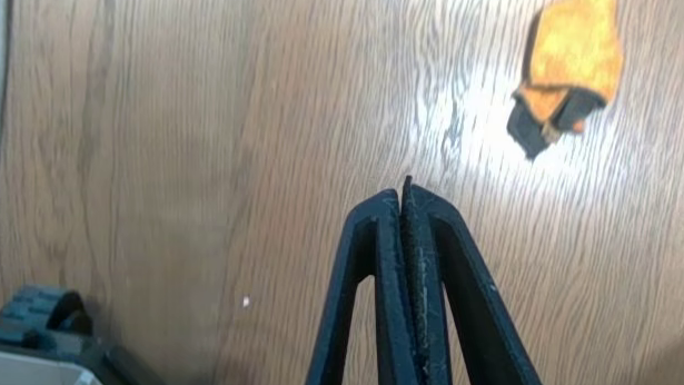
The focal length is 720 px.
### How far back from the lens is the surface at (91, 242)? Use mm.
It's about 837 mm away.

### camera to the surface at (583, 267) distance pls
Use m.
Approximately 0.824 m.

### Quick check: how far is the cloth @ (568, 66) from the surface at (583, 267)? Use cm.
23.1 cm or so.

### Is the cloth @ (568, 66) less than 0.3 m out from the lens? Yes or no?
No

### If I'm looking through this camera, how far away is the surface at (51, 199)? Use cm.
I'd say 83.4 cm.

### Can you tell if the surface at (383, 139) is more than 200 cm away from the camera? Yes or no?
No

